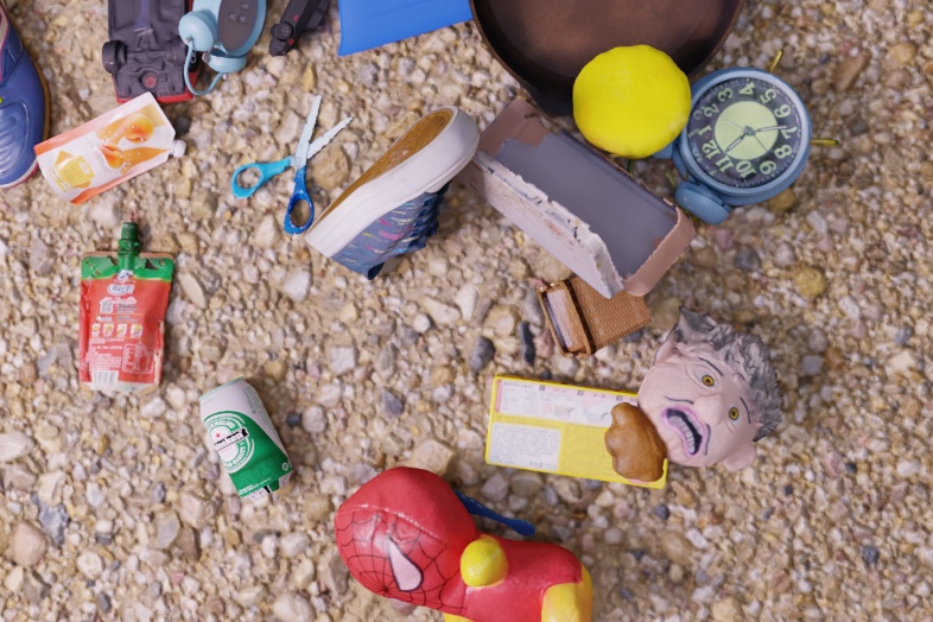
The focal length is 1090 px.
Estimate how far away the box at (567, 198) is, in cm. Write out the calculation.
Opposite edges: (482, 131), (668, 270)
True size ≈ 18.4 cm
Size in pixels = √((668 - 482)² + (270 - 131)²) = 232 px
Depth = focal length × true size / size in pixels = 1090 × 18.4 / 232 = 86.4 cm
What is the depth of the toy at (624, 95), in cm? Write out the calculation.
Opposite edges: (572, 101), (691, 101)
True size ≈ 9.6 cm
Size in pixels = 691 - 572 = 119 px
Depth = focal length × true size / size in pixels = 1090 × 9.6 / 119 = 87.9 cm
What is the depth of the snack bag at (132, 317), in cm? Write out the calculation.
Opposite edges: (130, 221), (120, 391)
True size ≈ 15.5 cm
Size in pixels = √((130 - 120)² + (391 - 221)²) = 170 px
Depth = focal length × true size / size in pixels = 1090 × 15.5 / 170 = 99.4 cm
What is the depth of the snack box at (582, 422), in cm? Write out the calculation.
Opposite edges: (486, 435), (666, 461)
True size ≈ 15.4 cm
Size in pixels = √((666 - 486)² + (461 - 435)²) = 182 px
Depth = focal length × true size / size in pixels = 1090 × 15.4 / 182 = 92.2 cm
